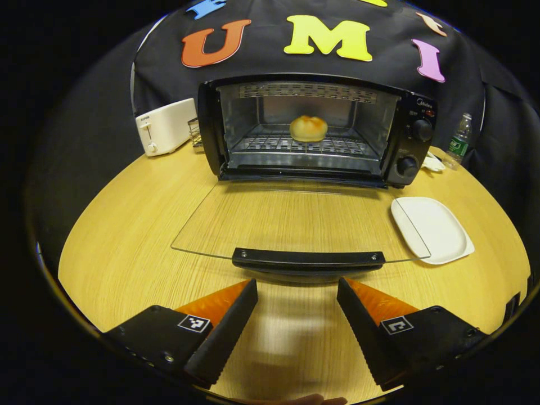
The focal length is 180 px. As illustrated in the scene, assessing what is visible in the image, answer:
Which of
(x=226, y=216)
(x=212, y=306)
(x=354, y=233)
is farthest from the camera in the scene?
(x=226, y=216)

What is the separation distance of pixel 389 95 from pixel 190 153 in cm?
43.2

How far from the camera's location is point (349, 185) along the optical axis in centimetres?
26.2

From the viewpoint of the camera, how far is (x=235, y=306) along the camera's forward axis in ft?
0.32

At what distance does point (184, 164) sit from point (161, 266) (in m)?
0.27

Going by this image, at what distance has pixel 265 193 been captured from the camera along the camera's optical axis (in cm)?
26.1

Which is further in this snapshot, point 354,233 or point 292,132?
point 292,132

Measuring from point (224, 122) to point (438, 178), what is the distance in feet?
1.44

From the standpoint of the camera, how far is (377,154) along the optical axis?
0.763 feet

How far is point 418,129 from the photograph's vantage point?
0.489 ft

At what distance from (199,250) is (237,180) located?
14.8cm

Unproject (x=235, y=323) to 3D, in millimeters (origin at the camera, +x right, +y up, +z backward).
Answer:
(-26, -86, -89)

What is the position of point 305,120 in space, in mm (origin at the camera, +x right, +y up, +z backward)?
(53, 152, -261)

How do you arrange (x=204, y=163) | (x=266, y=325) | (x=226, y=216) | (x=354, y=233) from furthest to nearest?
(x=204, y=163)
(x=226, y=216)
(x=354, y=233)
(x=266, y=325)

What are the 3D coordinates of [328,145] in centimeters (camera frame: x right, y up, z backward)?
(9.8, 11.3, -28.6)

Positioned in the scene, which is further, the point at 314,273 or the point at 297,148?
the point at 297,148

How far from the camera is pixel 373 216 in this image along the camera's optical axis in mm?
206

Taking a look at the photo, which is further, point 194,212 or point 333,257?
point 194,212

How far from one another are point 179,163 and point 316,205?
330mm

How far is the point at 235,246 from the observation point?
19.5 centimetres

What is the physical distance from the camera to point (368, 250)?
16.9cm

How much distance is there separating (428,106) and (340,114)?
0.24 metres

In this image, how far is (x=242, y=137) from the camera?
30.3 cm
